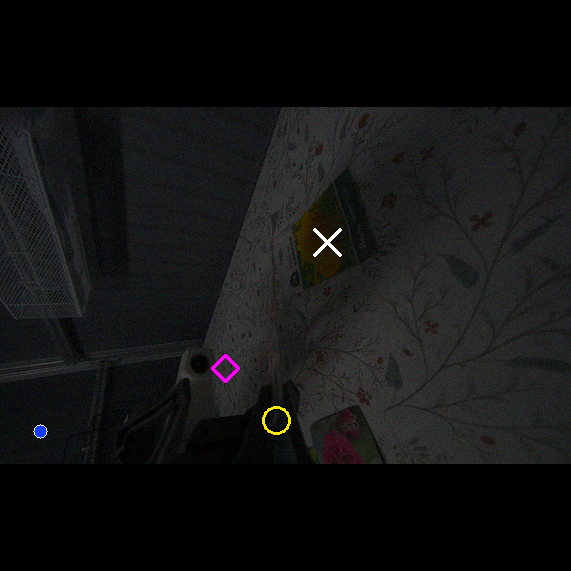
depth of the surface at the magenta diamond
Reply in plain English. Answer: 0.66 metres from the camera.
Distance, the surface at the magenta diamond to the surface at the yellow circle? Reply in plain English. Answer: About 0.65 metres, straight-line.
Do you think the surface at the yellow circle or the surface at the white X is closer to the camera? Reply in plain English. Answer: Pretty sure it's the surface at the yellow circle.
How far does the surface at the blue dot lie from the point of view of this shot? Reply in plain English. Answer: Depth: 0.60 metres.
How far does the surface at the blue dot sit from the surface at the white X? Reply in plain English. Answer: Approximately 0.97 metres.
